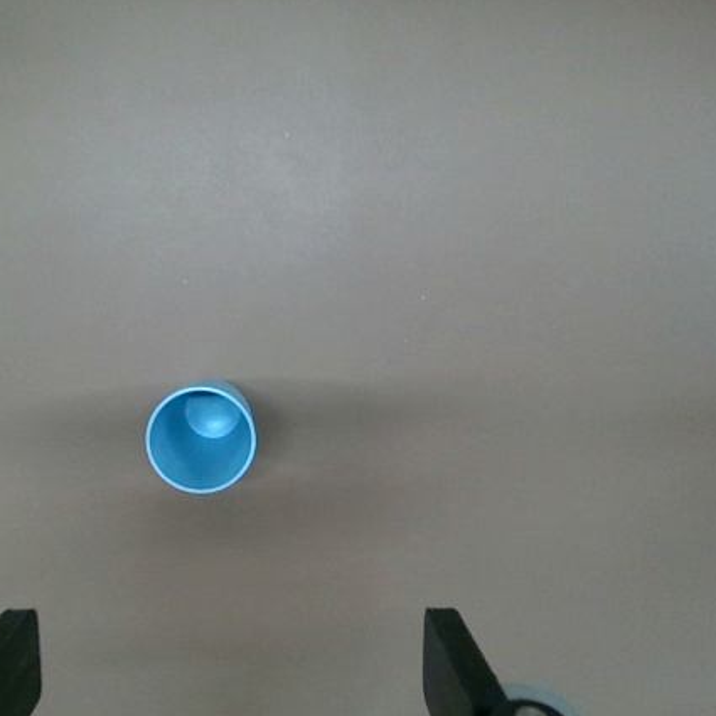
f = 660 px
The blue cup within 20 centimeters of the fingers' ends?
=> no
